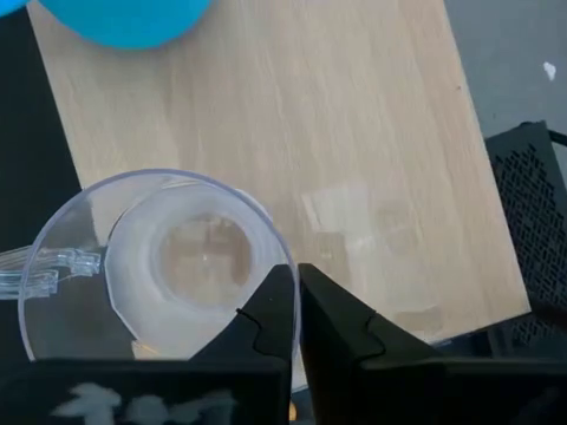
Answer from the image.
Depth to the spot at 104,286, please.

5.2in

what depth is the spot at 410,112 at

7.9in

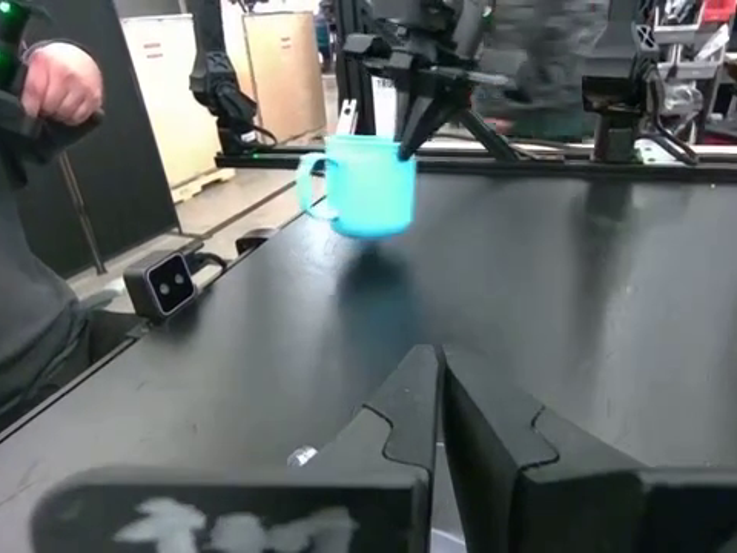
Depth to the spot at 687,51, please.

75.9in

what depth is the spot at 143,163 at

108.7in

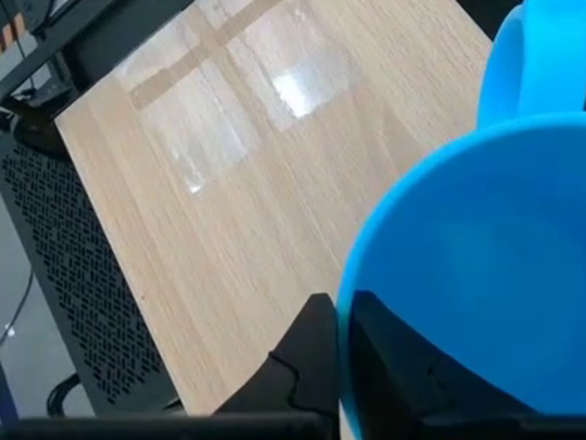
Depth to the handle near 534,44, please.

4.0in

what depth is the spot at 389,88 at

7.8in

